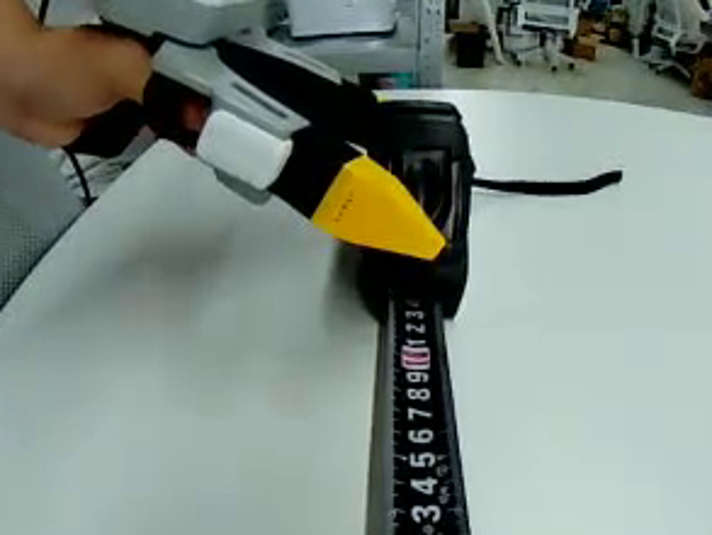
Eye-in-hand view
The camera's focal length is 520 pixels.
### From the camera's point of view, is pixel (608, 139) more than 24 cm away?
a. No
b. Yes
b

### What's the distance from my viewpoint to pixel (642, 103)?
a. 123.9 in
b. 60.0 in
a

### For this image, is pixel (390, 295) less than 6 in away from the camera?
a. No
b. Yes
a

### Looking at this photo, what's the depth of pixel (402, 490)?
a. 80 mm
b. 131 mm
b

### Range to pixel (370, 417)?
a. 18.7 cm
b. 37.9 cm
a

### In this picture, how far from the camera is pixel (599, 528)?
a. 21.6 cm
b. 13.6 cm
b

